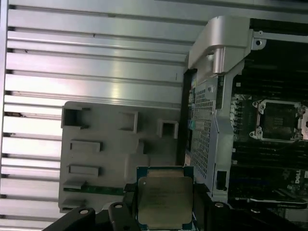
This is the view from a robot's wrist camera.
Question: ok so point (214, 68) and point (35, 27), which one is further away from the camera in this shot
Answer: point (35, 27)

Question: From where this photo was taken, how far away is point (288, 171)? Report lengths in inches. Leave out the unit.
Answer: 13.9

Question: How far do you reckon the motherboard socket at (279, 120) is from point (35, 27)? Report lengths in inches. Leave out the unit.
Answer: 19.0

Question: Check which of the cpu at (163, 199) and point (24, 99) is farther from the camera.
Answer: point (24, 99)

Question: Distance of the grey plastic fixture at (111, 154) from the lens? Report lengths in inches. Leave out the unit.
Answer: 14.0

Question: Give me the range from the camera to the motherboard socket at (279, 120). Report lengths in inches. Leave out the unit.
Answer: 13.6

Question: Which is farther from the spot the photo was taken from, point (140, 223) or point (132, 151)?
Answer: point (132, 151)

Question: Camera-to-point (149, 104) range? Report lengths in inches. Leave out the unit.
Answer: 14.2

